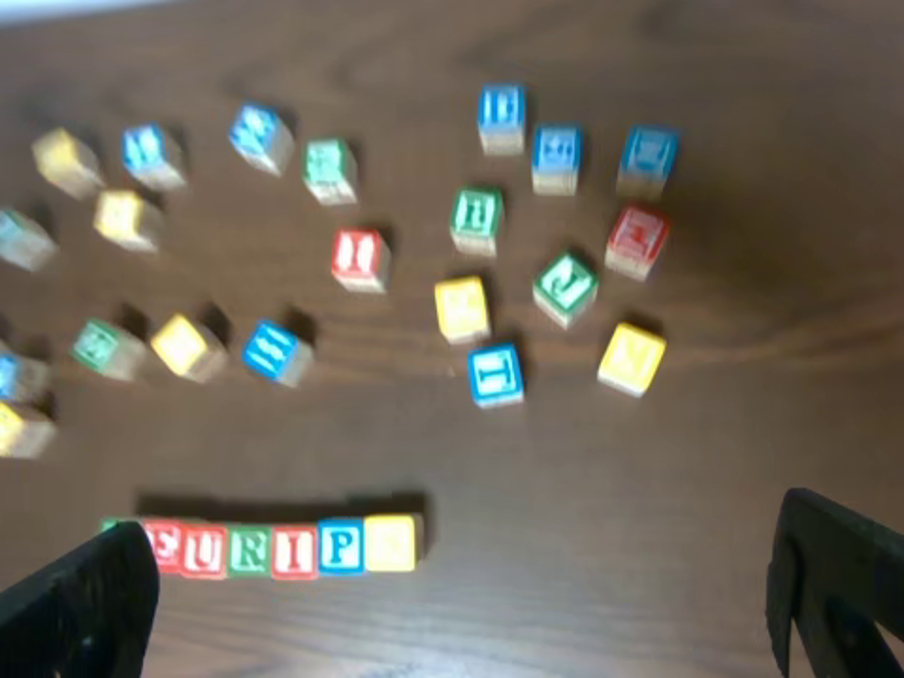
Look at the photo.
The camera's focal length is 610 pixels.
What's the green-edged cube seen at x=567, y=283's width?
3.7 cm
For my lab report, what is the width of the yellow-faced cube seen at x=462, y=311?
3.2 cm
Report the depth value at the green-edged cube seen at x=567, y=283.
38.0 cm
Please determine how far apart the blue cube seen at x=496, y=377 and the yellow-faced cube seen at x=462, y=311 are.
4.8 cm
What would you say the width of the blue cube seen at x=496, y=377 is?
3.2 cm
